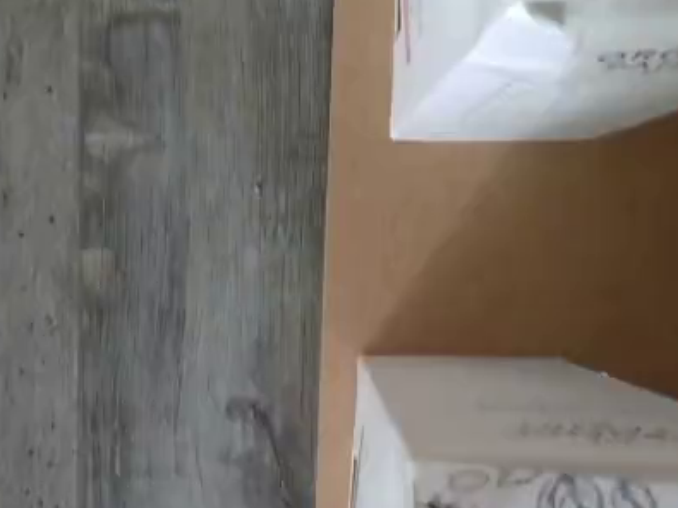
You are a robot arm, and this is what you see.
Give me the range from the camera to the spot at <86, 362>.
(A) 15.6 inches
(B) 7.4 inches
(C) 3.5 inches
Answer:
A
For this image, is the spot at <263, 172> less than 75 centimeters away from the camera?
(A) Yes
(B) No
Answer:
A
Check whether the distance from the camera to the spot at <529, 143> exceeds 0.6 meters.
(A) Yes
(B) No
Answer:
B
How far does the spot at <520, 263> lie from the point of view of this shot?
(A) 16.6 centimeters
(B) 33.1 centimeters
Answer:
B
